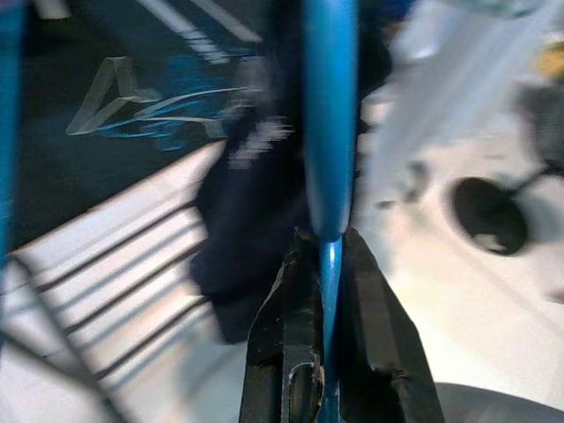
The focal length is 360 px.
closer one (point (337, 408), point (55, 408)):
point (337, 408)
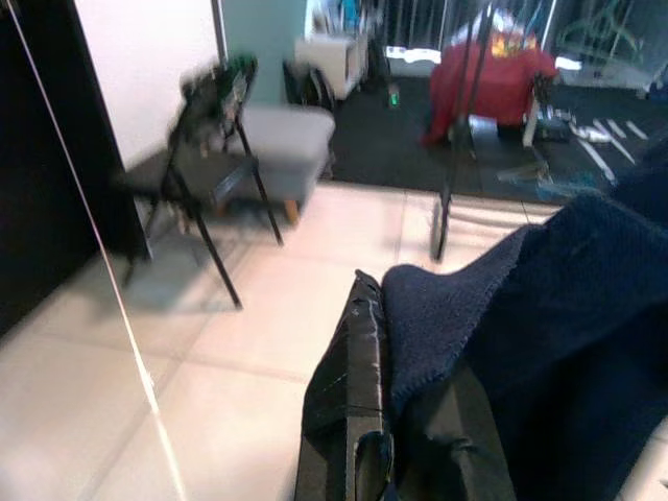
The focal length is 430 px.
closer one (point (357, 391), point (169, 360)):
point (357, 391)
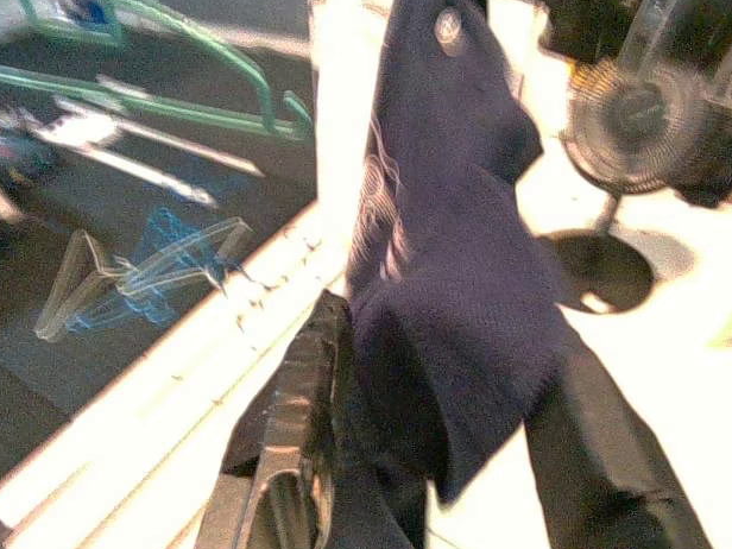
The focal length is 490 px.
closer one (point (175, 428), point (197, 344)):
point (175, 428)
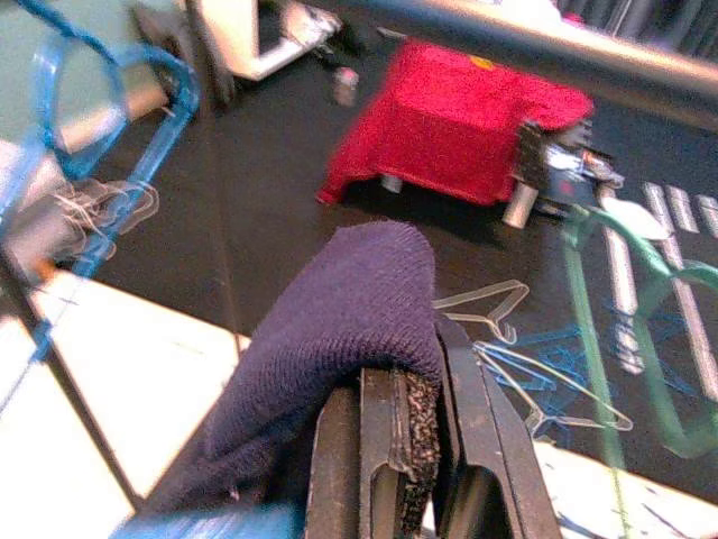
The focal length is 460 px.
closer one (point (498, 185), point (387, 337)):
point (387, 337)
